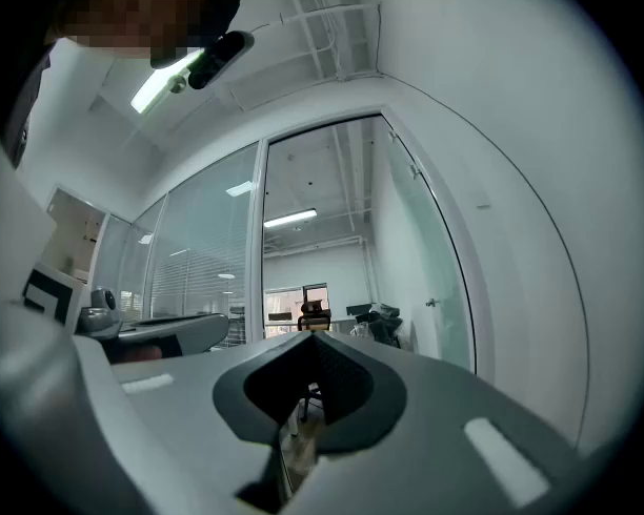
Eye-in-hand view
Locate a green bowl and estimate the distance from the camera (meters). There isn't a green bowl in this view.
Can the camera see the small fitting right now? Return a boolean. True
